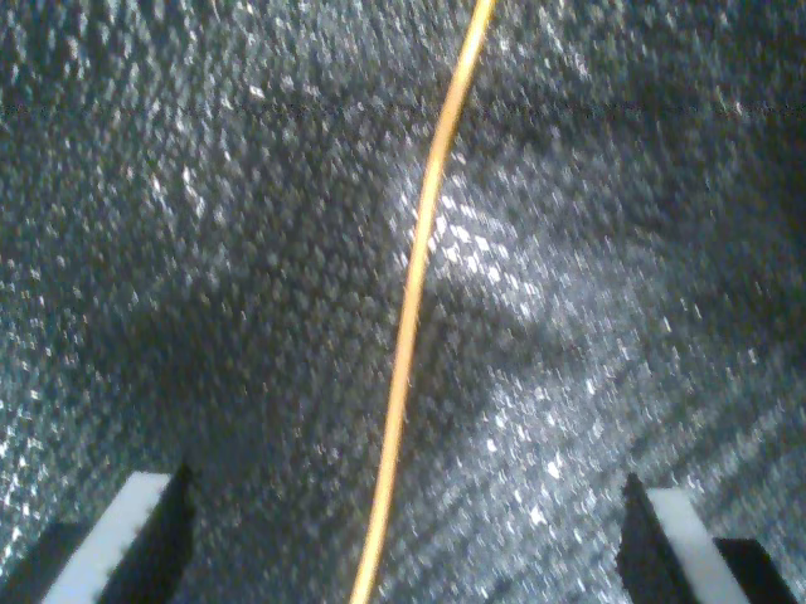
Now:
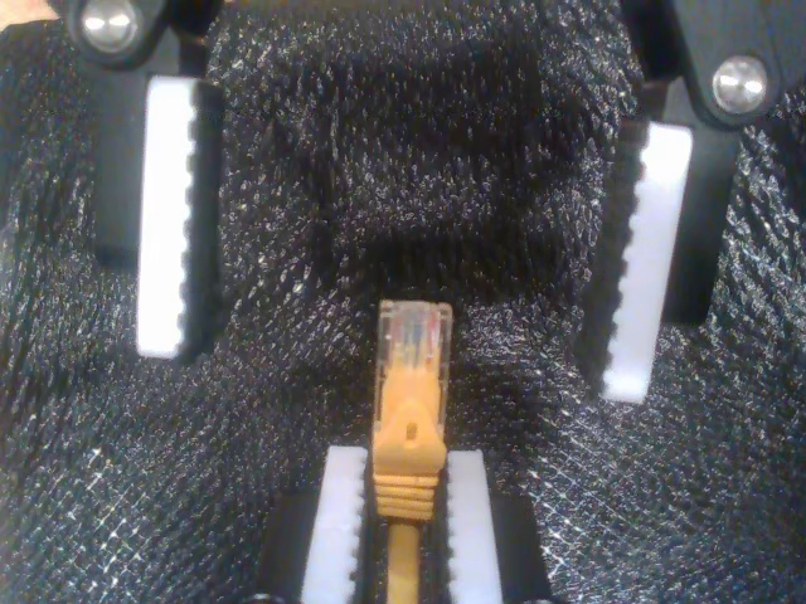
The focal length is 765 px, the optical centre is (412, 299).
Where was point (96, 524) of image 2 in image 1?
out of view
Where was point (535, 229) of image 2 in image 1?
out of view
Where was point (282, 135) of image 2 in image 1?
out of view
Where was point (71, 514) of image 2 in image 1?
out of view
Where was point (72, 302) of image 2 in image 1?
out of view
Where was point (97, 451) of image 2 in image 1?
out of view
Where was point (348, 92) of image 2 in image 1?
out of view
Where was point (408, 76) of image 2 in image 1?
out of view
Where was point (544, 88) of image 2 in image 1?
out of view
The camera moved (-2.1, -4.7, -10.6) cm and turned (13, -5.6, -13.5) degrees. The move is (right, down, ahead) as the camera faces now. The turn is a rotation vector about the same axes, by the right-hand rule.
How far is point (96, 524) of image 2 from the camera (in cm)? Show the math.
Match in image 1: out of view, so can't triangulate
Estimated depth: about 42.4 cm
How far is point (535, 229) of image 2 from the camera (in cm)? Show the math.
Match in image 1: out of view, so can't triangulate
Estimated depth: about 41.7 cm
